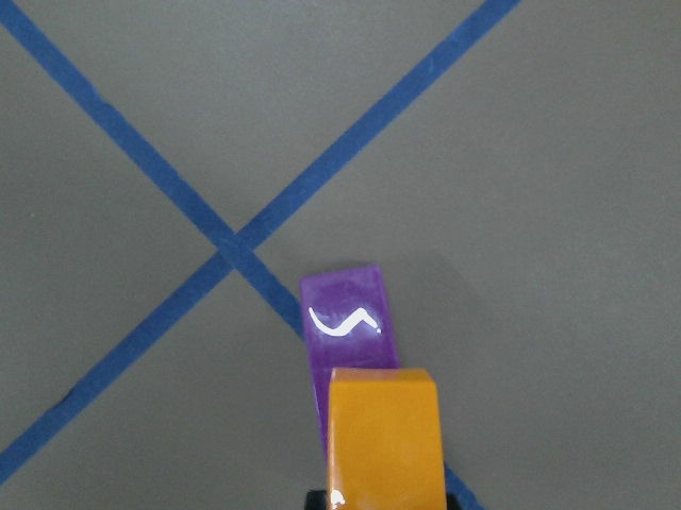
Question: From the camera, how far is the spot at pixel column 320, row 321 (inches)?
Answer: 7.0 inches

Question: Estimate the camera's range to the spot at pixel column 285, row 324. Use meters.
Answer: 0.202 meters

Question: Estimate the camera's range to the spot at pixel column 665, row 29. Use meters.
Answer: 0.196 meters

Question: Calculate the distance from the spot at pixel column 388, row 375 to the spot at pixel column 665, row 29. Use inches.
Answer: 7.0 inches

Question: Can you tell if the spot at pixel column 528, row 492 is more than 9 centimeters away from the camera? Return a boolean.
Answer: true

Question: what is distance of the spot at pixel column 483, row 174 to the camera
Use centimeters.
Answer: 19.9 centimeters

